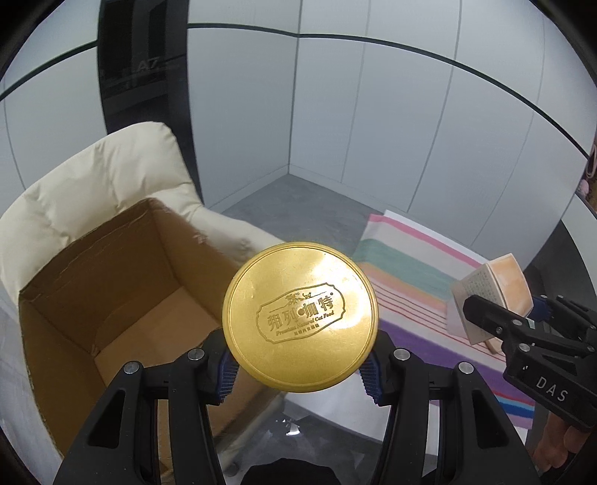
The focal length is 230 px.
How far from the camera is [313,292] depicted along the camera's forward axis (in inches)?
3.17

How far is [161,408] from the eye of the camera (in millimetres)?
254

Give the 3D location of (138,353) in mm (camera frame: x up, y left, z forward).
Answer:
(-183, 286, 311)

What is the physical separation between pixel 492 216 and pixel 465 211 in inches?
6.90

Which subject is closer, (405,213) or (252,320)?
(252,320)

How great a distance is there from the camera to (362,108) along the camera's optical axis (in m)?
1.051

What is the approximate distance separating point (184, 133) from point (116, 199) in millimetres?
605

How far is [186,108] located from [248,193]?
713 mm

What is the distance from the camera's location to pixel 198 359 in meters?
0.070

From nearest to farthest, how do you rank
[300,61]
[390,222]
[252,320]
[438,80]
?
[252,320] < [390,222] < [438,80] < [300,61]

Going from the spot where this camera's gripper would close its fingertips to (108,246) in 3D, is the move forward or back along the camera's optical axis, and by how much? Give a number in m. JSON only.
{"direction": "forward", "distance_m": 0.127}

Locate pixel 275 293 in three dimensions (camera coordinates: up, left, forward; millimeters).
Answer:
(-14, 8, 79)

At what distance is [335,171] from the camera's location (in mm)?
1424

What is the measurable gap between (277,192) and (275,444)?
1361 mm

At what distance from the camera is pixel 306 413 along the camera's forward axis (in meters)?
0.276

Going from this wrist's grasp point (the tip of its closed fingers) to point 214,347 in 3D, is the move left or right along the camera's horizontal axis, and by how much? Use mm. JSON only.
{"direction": "left", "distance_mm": 32}

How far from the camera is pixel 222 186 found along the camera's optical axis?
3.887ft

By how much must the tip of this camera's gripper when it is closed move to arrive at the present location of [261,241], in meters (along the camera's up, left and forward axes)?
(0.052, 0.061, 0.250)

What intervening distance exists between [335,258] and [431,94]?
4.034 feet

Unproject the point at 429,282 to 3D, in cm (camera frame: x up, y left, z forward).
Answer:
(-6.6, -28.7, 43.7)

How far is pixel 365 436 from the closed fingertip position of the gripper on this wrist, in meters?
0.272

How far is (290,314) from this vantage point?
2.98 inches

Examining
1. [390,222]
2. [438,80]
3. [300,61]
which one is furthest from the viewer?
[300,61]

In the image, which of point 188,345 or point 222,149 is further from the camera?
point 222,149

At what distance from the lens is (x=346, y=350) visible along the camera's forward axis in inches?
2.78

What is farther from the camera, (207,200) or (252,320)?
(207,200)

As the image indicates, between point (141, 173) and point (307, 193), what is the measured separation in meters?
1.185
